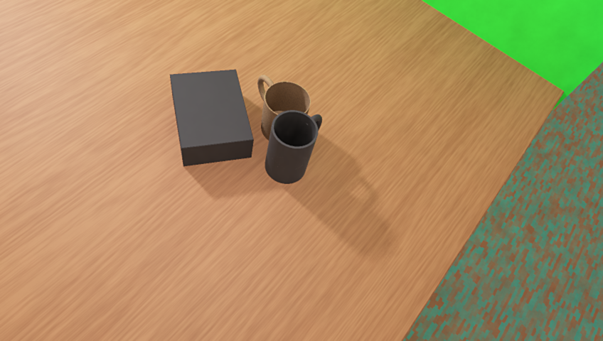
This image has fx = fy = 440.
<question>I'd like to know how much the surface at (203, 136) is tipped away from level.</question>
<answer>0°</answer>
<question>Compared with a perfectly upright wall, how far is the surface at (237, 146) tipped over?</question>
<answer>0°</answer>
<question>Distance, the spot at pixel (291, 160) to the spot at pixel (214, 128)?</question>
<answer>12.8 cm</answer>
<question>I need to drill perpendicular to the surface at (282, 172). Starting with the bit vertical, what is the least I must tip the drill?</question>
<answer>90°</answer>
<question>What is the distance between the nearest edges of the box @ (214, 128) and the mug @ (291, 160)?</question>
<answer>2.2 cm</answer>
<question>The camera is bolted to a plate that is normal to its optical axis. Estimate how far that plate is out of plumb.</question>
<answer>57°</answer>
